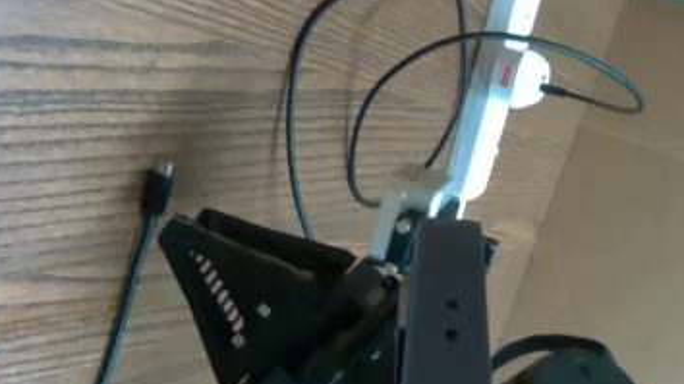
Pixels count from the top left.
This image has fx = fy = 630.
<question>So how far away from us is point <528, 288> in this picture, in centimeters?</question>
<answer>about 100.9 centimeters</answer>
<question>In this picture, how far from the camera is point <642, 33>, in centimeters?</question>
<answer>about 91.6 centimeters</answer>
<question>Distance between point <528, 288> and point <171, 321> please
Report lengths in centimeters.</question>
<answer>about 76.1 centimeters</answer>
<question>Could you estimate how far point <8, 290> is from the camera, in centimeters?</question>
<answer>about 28.4 centimeters</answer>
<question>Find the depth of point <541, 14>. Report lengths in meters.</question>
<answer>about 0.682 meters</answer>
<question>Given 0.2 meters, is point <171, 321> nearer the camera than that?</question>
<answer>no</answer>
